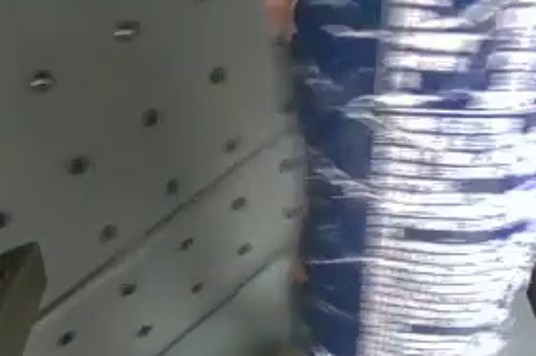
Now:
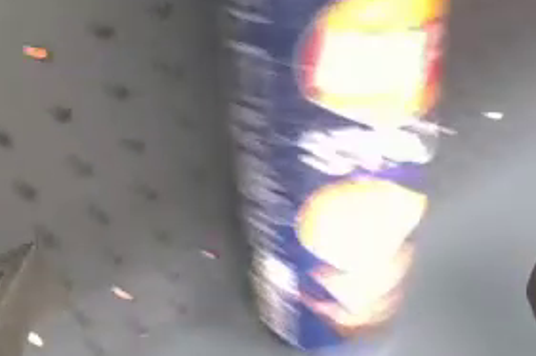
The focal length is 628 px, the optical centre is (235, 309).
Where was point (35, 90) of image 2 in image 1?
out of view
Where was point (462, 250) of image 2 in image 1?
hidden
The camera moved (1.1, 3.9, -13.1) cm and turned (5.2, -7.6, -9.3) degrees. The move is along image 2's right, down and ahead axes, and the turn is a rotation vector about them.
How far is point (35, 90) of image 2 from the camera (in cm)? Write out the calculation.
In image 1: out of view, so can't triangulate
Estimated depth ≈ 23.8 cm
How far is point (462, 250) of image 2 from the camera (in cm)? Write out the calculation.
In image 1: hidden, so can't triangulate
Estimated depth ≈ 37.9 cm
